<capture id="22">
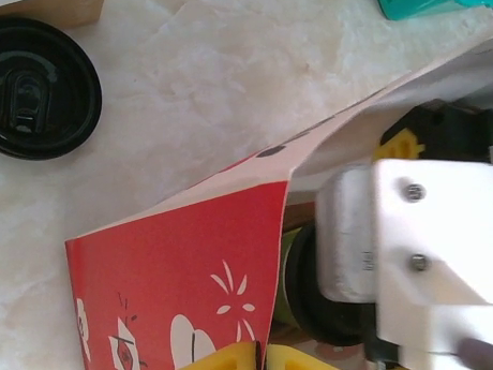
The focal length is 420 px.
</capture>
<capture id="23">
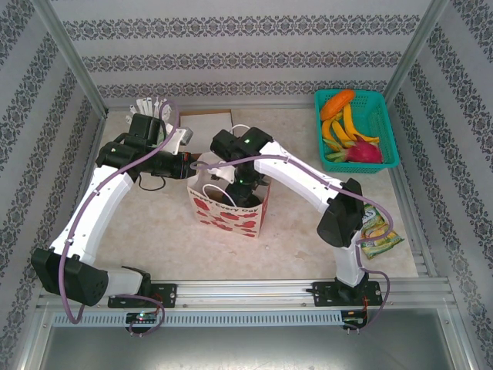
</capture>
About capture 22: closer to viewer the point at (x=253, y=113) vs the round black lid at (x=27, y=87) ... the round black lid at (x=27, y=87)
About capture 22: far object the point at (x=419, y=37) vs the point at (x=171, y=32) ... the point at (x=419, y=37)
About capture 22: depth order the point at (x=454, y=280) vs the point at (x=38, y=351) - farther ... the point at (x=38, y=351)
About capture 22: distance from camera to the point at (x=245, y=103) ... 15.8 in
